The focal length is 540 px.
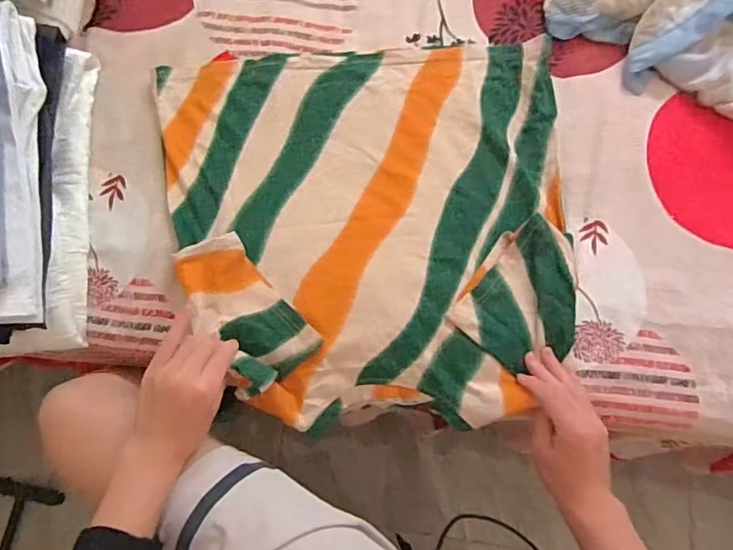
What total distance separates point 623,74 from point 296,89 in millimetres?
418

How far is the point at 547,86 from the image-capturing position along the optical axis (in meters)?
0.73

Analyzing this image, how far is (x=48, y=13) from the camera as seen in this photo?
623 mm

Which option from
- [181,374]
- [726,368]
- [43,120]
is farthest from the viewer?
[726,368]

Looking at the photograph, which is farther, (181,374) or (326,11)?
(326,11)

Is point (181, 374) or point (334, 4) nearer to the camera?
point (181, 374)

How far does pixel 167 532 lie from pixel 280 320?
0.24m

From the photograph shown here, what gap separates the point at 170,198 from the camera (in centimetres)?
63.1

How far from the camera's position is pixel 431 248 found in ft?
2.13

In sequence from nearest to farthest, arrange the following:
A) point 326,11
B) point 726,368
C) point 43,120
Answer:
point 43,120, point 726,368, point 326,11

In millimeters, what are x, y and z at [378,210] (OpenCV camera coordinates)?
(10, -73, 654)

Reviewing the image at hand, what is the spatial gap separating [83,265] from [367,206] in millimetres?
339

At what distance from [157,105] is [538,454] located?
1.985ft

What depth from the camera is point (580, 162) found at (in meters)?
0.71

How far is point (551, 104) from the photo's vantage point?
2.374ft

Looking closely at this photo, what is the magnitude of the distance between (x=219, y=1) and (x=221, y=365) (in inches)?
20.53

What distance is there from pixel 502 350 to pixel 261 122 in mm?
399

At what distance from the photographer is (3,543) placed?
97.0 centimetres

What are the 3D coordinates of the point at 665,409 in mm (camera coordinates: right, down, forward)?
(331, 154, 635)

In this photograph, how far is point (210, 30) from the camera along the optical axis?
719 millimetres

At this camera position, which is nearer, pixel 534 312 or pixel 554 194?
pixel 534 312

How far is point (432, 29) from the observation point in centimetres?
76.4

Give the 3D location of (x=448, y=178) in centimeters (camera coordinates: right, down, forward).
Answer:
(9.4, -11.3, 68.1)
